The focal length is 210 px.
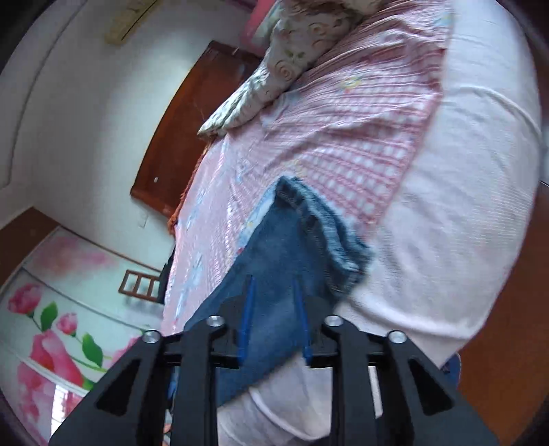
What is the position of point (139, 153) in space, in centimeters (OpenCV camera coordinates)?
(-140.0, -78.2, 174.7)

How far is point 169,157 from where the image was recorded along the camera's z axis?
1817mm

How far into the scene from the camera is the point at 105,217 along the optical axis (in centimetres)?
184.1

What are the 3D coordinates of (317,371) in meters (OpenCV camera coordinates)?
(0.033, 0.111, 0.137)

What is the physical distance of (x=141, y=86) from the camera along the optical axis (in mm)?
1466

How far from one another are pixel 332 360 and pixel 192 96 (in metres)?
2.272

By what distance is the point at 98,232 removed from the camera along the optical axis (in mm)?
1857

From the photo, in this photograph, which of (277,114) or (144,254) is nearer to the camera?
(277,114)

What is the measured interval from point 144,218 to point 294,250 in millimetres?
2345

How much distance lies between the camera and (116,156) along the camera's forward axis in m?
1.660

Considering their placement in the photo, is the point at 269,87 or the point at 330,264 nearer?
the point at 330,264

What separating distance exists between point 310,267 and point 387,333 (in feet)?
0.281

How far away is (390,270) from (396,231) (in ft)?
0.087

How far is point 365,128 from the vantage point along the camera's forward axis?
177 millimetres

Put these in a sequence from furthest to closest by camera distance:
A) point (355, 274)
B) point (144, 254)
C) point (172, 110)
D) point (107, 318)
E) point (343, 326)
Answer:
point (144, 254), point (172, 110), point (107, 318), point (355, 274), point (343, 326)

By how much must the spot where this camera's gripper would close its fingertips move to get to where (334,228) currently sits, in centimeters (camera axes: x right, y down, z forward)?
(4.5, -3.7, 3.3)

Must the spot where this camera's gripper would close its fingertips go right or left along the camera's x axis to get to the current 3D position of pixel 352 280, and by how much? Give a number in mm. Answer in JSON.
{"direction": "right", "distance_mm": 53}

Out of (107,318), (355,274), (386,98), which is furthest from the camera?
(107,318)

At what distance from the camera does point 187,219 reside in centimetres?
126.6

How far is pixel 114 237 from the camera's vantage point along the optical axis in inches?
77.09

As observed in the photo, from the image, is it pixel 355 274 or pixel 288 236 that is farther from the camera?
pixel 288 236

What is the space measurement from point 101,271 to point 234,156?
2.031 metres

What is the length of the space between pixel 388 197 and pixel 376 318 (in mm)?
86

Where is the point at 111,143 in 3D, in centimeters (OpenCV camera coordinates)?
(-172.1, -89.4, 158.4)

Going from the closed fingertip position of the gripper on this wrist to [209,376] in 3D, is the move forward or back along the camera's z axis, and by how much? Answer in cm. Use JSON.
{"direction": "back", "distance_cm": 8.1}

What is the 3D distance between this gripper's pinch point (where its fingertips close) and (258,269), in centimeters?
12.1

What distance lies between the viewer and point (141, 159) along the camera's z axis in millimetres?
1781
